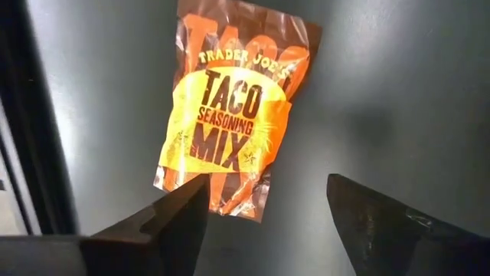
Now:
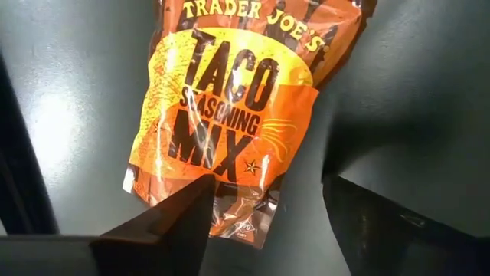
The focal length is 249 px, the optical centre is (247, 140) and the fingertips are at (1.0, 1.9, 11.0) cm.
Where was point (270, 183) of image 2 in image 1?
[263, 169]
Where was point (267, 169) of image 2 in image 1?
[260, 159]
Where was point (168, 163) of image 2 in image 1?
[189, 161]
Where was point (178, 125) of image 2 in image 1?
[196, 133]
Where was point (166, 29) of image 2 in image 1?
[187, 70]
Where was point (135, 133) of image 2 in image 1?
[162, 141]
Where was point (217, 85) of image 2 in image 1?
[223, 104]
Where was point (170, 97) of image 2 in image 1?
[190, 114]
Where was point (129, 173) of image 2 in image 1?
[159, 173]
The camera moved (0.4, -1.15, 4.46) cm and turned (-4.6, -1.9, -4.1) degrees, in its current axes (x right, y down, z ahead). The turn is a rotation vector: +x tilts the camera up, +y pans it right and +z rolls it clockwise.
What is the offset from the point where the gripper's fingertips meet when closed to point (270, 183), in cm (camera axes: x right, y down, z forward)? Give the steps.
Match in image 1: (263, 169)
Lens distortion: small
Without the rotation = (263, 169) rotated by (4.6, 1.9, 4.1) degrees = (270, 150)
Disparity in y = 150 − 183 = -33 px
Pixels from centre = 150 − 140 = 10 px
Depth = (focal length × move down − pixels from centre × move ahead) ÷ disparity = (249 × (-1.15) − 10 × 4.46) ÷ (-33) = (-286.35 − 44.6) ÷ (-33) = -330.95 ÷ (-33) = 10.0 cm
Right of the camera = (x − centre x) × depth ÷ focal length = (270 − 247) × 10.0 ÷ 249 = 0.9 cm
Down from the camera = (y − centre y) × depth ÷ focal length = (183 − 140) × 10.0 ÷ 249 = 1.7 cm
From the fingertips = (right, down, depth) − fingertips = (0.9, 1.7, 10.0) − (1.0, 1.9, 11.0) = (-0.1, -0.2, -1.0) cm
Between the fingers? yes
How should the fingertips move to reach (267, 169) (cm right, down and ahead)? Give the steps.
Match in image 1: (260, 159)
Lens distortion: small
Without the rotation = (260, 159) rotated by (4.6, 1.9, 4.1) degrees = (268, 140)
Disparity in y = 140 − 169 = -29 px
Pixels from centre = 140 − 140 = 0 px
Depth = (focal length × move down − pixels from centre × move ahead) ÷ disparity = (249 × (-1.15) − 0 × 4.46) ÷ (-29) = (-286.35 − 0) ÷ (-29) = -286.35 ÷ (-29) = 9.9 cm
Right of the camera = (x − centre x) × depth ÷ focal length = (267 − 247) × 9.9 ÷ 249 = 0.8 cm
Down from the camera = (y − centre y) × depth ÷ focal length = (169 − 140) × 9.9 ÷ 249 = 1.2 cm
From the fingertips = (right, down, depth) − fingertips = (0.8, 1.2, 9.9) − (1.0, 1.9, 11.0) = (-0.2, -0.7, -1.1) cm
Between the fingers? maybe
